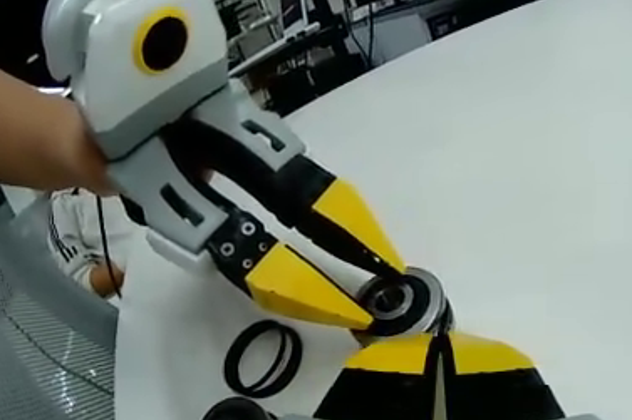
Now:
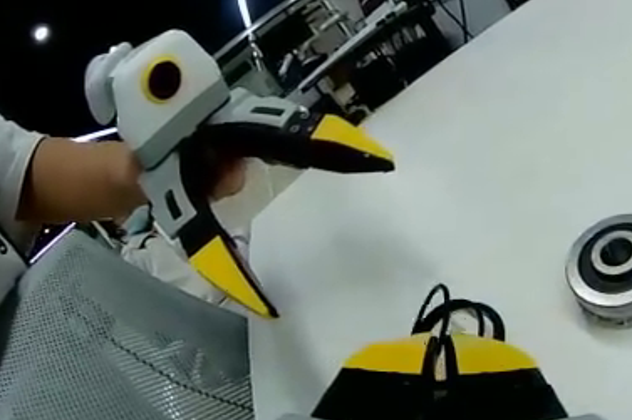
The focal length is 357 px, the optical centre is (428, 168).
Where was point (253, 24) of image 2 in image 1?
hidden
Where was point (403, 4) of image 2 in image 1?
[316, 24]
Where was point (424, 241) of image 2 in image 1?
hidden
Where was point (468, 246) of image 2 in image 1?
hidden
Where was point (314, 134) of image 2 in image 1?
moved
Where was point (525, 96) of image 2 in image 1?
[395, 140]
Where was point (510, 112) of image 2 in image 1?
[376, 154]
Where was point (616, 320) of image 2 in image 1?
hidden
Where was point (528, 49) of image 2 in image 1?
[418, 91]
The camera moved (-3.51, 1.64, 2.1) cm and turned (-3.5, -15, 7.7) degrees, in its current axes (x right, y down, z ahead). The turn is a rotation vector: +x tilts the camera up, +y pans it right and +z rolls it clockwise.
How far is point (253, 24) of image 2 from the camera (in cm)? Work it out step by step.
Same point in image 1: hidden, so can't triangulate
Depth ≈ 396.2 cm
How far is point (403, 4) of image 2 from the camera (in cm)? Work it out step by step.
Same point in image 1: (316, 24)
Lens distortion: too large to triangulate
Depth ≈ 60.6 cm
